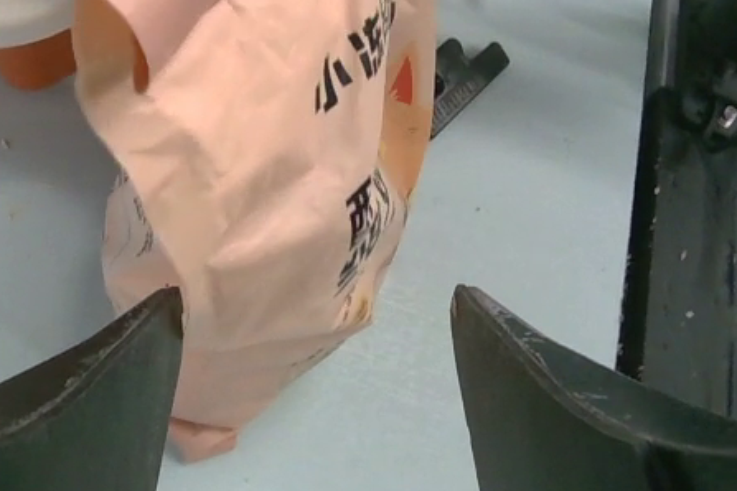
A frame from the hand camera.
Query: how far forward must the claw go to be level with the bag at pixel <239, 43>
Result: 1.0 in.
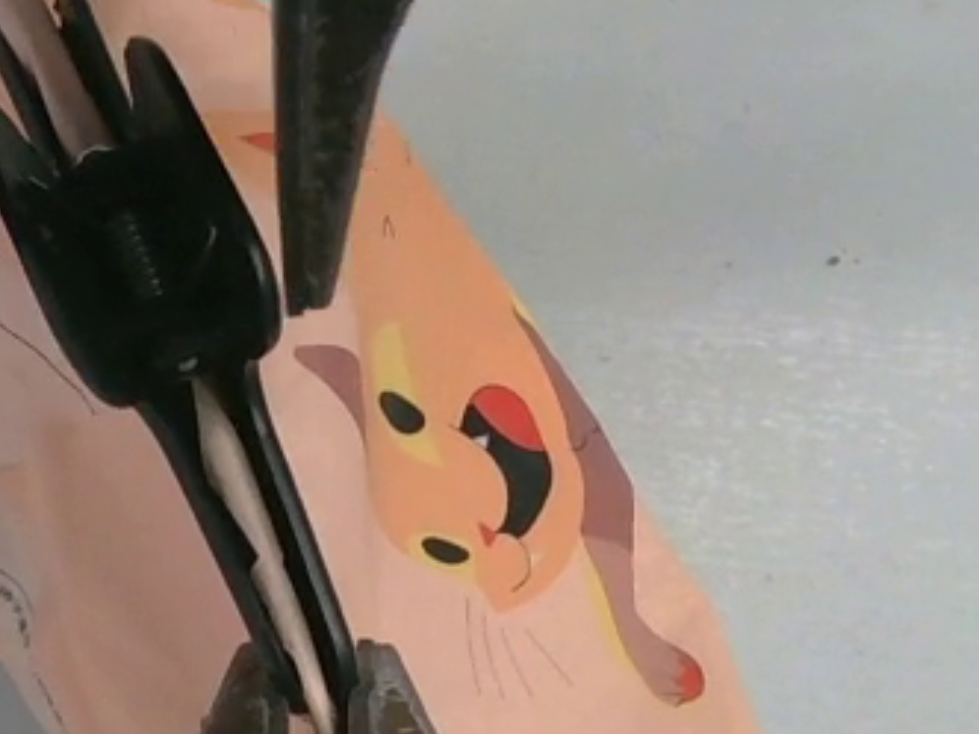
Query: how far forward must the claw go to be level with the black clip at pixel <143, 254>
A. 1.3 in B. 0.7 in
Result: B
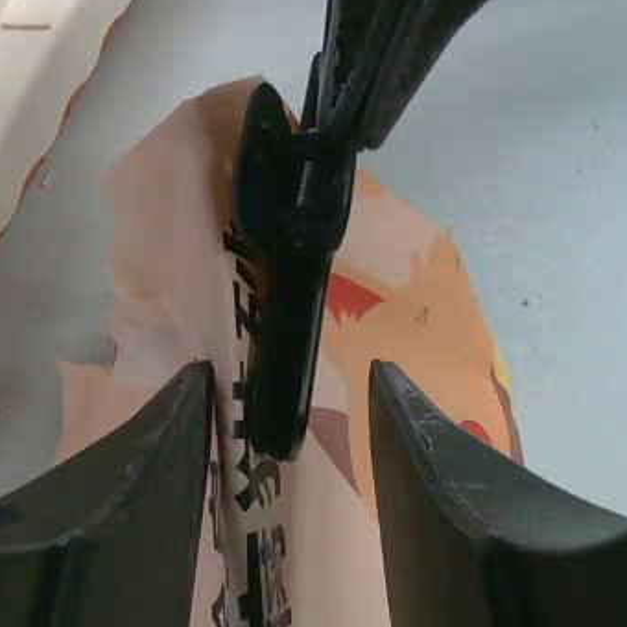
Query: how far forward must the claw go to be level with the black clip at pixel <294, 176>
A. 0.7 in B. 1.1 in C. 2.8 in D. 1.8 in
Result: B
